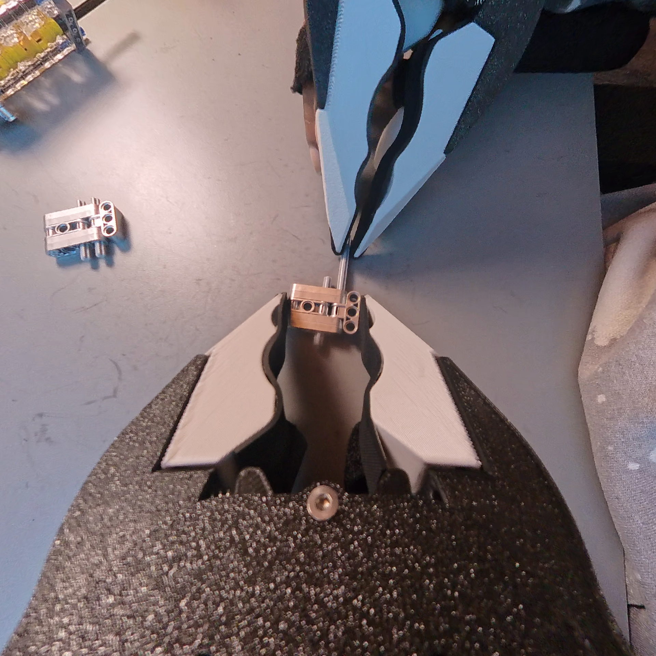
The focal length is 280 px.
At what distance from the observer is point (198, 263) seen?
6.27 inches

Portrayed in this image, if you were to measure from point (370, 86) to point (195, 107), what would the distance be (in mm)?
144

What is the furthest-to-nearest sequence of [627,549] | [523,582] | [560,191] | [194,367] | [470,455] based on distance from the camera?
[560,191] → [627,549] → [194,367] → [470,455] → [523,582]

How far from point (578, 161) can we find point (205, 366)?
0.262m

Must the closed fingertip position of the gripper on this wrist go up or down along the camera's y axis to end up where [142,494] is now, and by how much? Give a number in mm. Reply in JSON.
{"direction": "down", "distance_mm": 49}

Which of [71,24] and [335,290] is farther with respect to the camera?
[71,24]

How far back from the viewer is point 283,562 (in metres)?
0.045

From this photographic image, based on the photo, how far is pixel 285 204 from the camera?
0.563 ft

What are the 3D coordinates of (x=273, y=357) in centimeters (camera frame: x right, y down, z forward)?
(-2.0, 1.1, 9.9)

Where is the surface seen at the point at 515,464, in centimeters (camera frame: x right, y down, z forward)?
(4.3, 3.1, 6.3)

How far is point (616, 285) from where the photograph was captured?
15.0 cm

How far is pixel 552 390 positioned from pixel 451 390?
105mm

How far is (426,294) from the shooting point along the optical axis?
0.519 feet

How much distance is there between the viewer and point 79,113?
0.606ft

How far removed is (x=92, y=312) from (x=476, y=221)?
0.750ft

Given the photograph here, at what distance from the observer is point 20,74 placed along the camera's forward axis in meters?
0.183

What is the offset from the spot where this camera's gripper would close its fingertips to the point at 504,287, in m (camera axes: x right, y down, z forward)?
(0.103, -0.009, 0.008)

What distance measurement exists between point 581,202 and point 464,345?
0.129 metres

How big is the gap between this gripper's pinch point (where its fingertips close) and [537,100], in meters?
0.219

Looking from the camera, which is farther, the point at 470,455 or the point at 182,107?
the point at 182,107

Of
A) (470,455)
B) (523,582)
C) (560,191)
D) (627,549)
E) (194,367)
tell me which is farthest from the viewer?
(560,191)

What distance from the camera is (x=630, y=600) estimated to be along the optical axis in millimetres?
119

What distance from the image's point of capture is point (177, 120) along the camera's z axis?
0.186 m

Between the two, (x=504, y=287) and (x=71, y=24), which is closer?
(x=504, y=287)

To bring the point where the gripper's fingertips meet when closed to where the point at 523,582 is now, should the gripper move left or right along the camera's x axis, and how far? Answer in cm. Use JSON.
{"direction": "right", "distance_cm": 3.0}

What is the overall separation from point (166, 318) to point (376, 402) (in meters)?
0.127

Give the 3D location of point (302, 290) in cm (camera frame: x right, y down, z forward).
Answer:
(-1.4, -2.0, 14.8)
